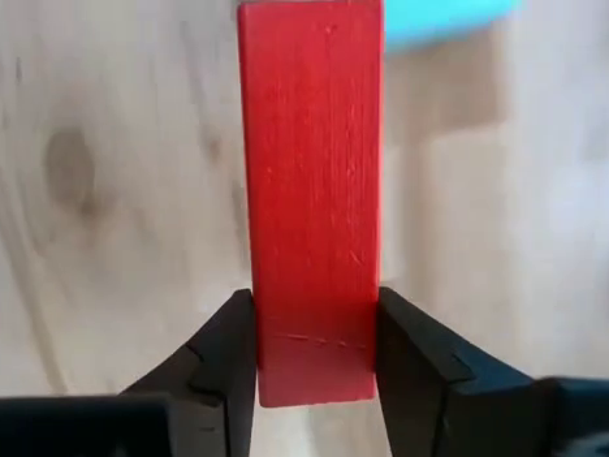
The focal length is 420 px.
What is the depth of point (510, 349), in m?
0.169
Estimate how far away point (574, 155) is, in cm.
15.4
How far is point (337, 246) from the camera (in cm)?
8.6
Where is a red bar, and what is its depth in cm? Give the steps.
Pixel: (311, 182)
Edges: (249, 203), (380, 203)
Size in pixels = 380 - 249 = 131 px
Physical size ≈ 2.6 cm
Depth = focal length × physical size / size in pixels = 420 × 2.6 / 131 = 8.3 cm
